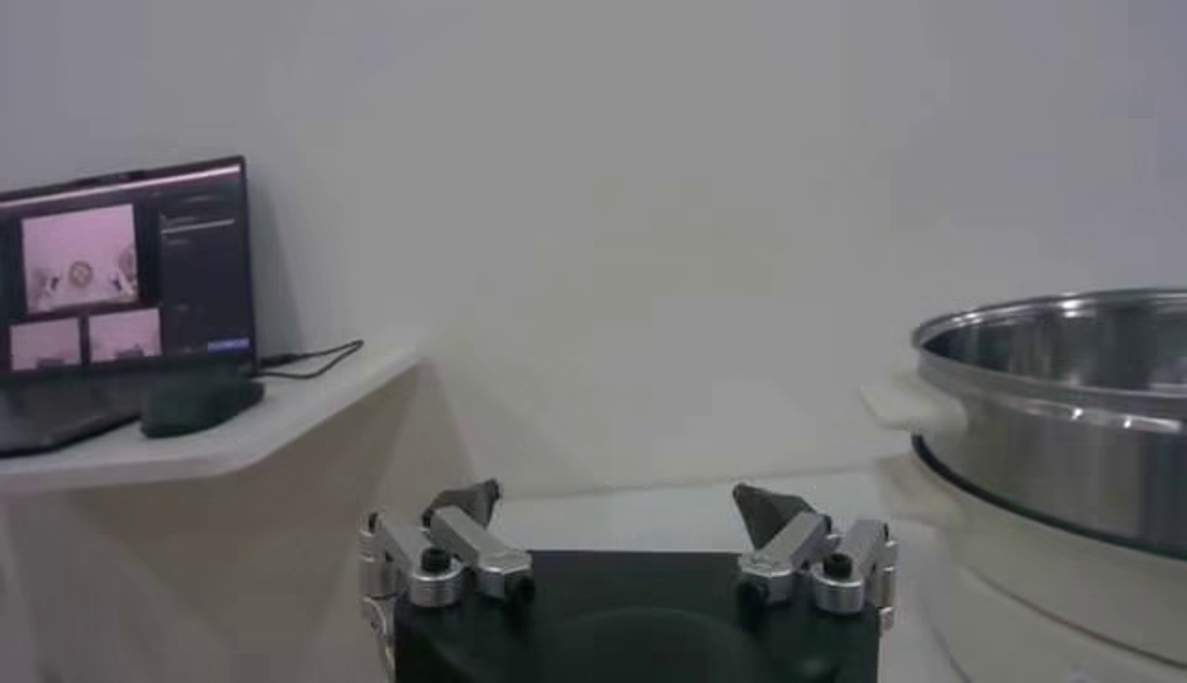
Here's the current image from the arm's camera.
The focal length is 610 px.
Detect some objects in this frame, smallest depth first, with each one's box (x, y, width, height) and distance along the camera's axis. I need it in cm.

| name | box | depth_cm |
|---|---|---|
| black computer mouse | [141, 377, 124, 61] | 47.7 |
| black laptop | [0, 158, 256, 299] | 72.6 |

